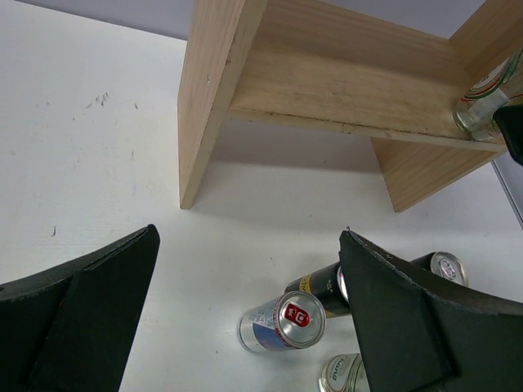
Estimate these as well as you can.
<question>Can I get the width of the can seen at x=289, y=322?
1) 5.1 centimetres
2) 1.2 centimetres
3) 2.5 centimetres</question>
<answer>1</answer>
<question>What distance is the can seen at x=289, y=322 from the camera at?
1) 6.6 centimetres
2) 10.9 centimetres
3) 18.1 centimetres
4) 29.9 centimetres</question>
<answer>4</answer>
